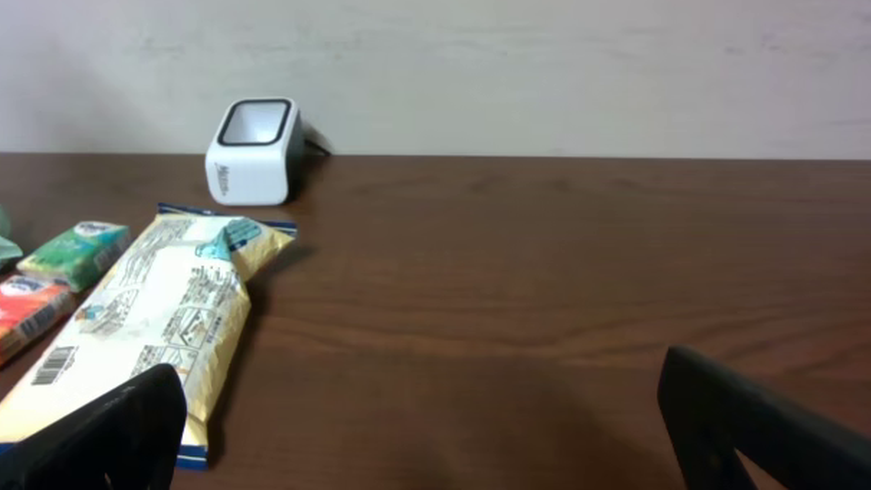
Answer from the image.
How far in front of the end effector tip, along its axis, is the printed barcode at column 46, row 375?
14.0 centimetres
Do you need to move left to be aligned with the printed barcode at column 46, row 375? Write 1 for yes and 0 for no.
1
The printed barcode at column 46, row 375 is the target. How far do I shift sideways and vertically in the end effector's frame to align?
21.7 centimetres to the left; 12.2 centimetres down
